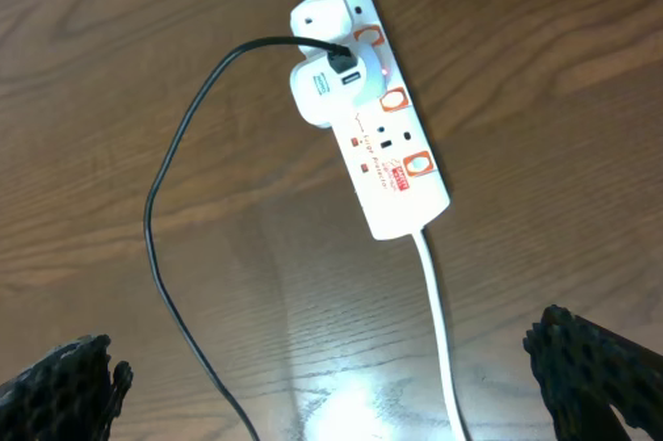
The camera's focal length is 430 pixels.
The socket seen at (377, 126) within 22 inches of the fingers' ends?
yes

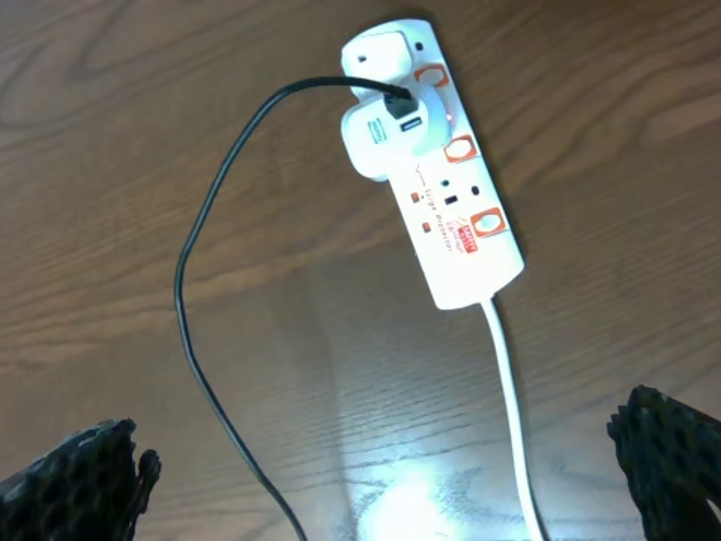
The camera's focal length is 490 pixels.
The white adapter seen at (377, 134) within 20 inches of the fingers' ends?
yes

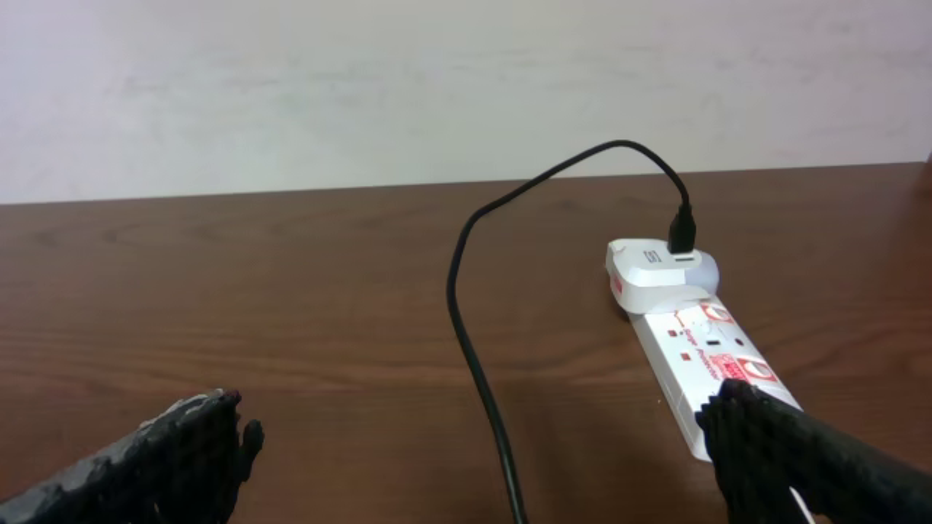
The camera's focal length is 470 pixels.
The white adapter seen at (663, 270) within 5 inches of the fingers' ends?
no

